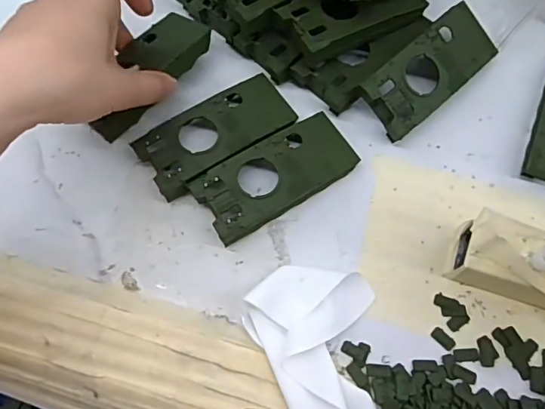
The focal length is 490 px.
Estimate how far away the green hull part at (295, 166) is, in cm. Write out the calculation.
Edges: (213, 223), (347, 141)
Real size ≈ 10.1 cm
Size in the image = √((347 − 213)² + (223 − 141)²) = 157 px
Distance = focal length × real size / size in the image = 490 × 10.1 / 157 = 31.5 cm
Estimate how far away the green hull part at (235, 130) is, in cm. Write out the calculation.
Edges: (154, 180), (282, 97)
Real size ≈ 10.2 cm
Size in the image = √((282 − 154)² + (180 − 97)²) = 153 px
Distance = focal length × real size / size in the image = 490 × 10.2 / 153 = 32.7 cm
